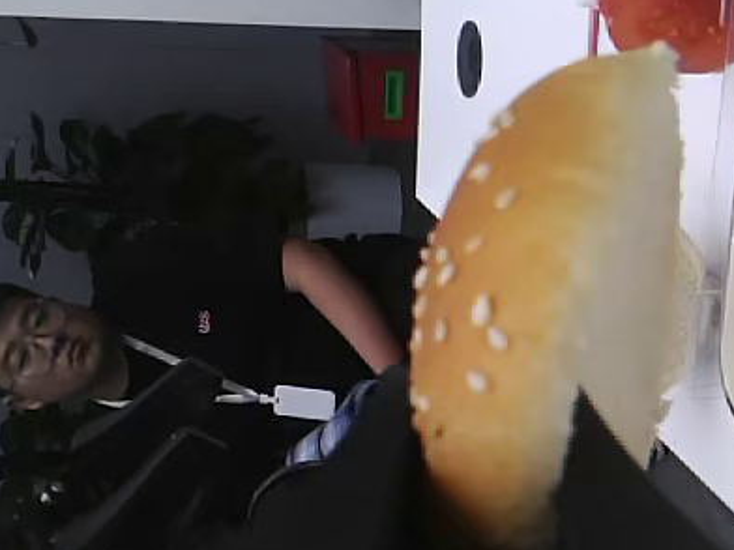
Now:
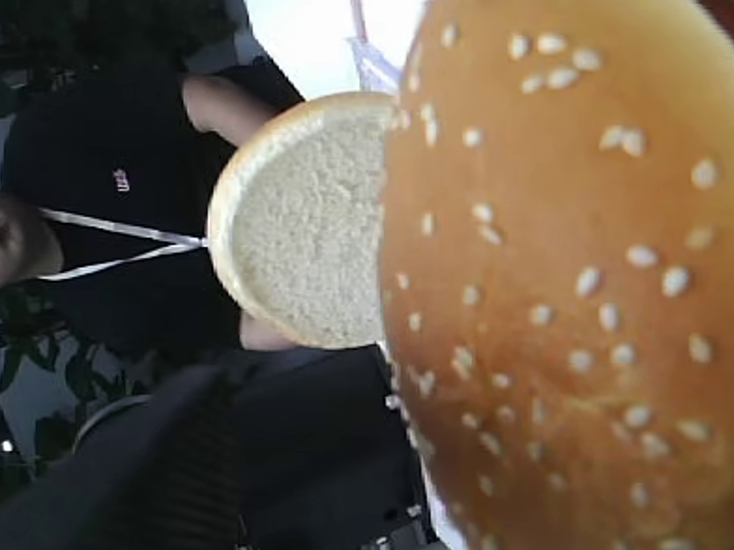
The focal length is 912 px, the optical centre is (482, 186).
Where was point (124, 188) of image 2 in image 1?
[204, 329]
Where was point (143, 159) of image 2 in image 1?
[228, 307]
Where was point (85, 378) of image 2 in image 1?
hidden
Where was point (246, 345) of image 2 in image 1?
hidden
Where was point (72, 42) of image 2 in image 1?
[160, 195]
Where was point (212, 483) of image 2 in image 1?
on the gripper
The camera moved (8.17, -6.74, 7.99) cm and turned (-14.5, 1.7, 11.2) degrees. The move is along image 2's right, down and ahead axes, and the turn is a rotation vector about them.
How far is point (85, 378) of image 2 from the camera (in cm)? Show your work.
Match in image 1: hidden, so can't triangulate
Estimated depth ≈ 354.3 cm
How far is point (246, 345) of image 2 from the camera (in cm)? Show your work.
Match in image 1: hidden, so can't triangulate
Estimated depth ≈ 168.9 cm
